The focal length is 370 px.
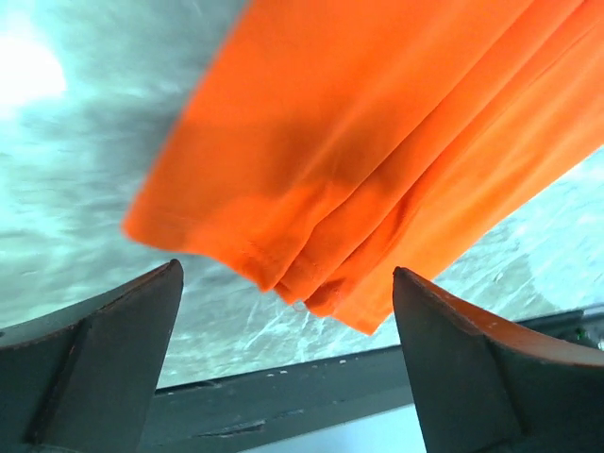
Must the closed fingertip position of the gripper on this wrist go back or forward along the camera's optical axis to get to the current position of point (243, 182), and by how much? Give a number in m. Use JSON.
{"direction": "forward", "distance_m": 0.023}

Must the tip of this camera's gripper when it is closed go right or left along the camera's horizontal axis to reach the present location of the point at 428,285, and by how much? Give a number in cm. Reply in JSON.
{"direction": "right", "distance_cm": 4.8}

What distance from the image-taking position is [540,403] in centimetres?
5.7

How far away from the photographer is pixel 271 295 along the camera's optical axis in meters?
0.233

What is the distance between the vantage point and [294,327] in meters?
0.262

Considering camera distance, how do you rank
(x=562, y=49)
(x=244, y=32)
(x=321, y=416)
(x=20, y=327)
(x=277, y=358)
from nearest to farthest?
(x=20, y=327), (x=244, y=32), (x=562, y=49), (x=277, y=358), (x=321, y=416)

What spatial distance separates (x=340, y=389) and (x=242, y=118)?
274 millimetres

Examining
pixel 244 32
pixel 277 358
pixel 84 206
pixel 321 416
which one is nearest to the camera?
pixel 244 32

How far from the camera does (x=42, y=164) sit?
5.61 inches

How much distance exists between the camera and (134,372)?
0.357 ft

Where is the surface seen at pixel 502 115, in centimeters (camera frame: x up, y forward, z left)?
(6.1, 19.8, -10.9)

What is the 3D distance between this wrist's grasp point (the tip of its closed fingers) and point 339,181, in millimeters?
61

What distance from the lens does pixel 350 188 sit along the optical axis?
188 mm

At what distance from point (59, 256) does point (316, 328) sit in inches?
6.73

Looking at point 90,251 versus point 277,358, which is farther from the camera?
point 277,358

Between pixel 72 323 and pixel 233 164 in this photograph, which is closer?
pixel 72 323

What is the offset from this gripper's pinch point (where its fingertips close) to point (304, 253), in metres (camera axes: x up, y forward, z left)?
(0.004, 0.050, -0.008)

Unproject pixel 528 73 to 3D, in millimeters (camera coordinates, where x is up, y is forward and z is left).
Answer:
(79, 185, -116)

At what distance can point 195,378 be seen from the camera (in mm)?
262

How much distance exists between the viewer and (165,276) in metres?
0.132

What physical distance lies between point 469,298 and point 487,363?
0.270 meters

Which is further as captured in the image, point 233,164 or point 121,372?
point 233,164

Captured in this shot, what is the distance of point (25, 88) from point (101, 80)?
0.024 m

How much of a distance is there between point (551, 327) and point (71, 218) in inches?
18.94

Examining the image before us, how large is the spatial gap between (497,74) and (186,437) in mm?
332

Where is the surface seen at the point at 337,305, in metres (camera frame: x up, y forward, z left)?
(-0.046, 0.224, -0.022)

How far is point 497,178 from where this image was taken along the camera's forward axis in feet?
0.746
